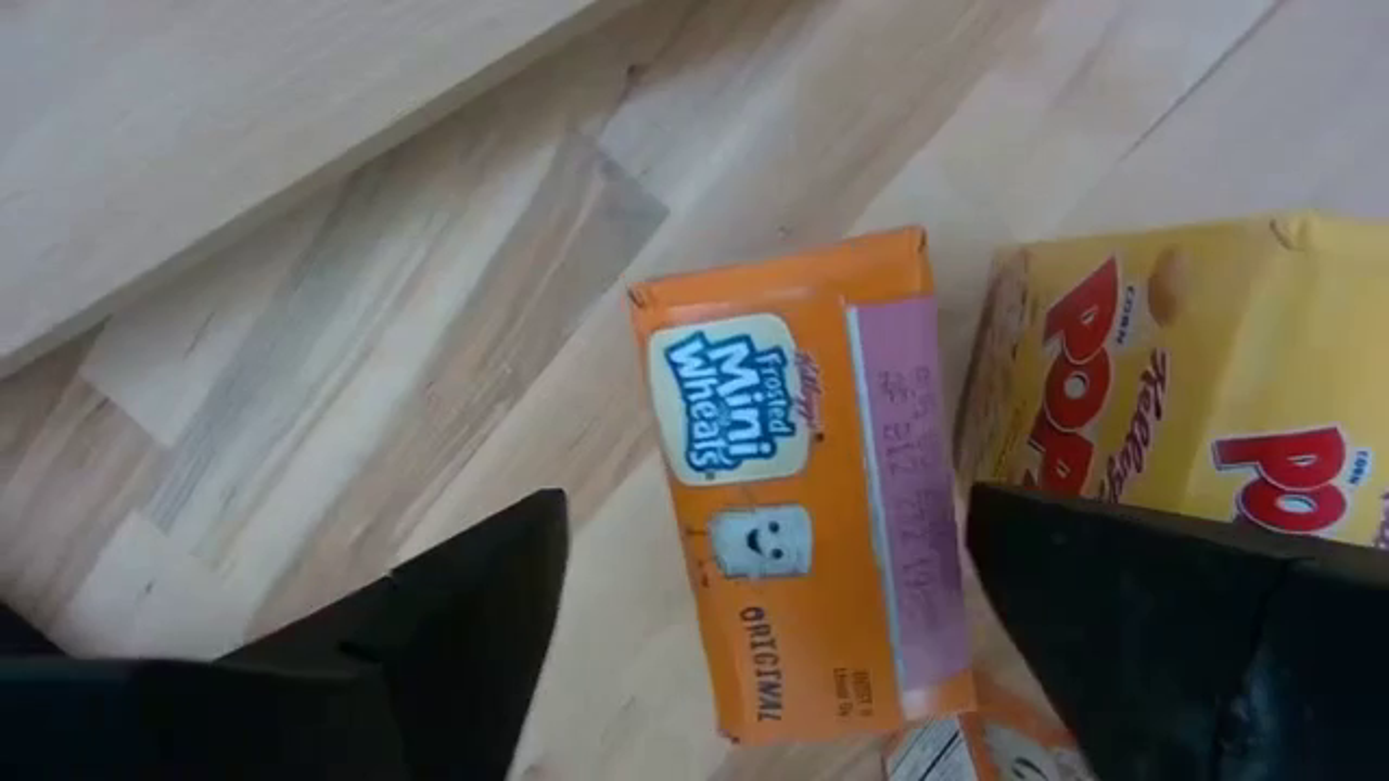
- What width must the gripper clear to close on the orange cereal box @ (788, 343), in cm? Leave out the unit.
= 3.8
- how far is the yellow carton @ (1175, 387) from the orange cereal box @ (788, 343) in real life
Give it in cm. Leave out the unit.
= 5.9
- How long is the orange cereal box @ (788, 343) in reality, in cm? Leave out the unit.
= 6.8
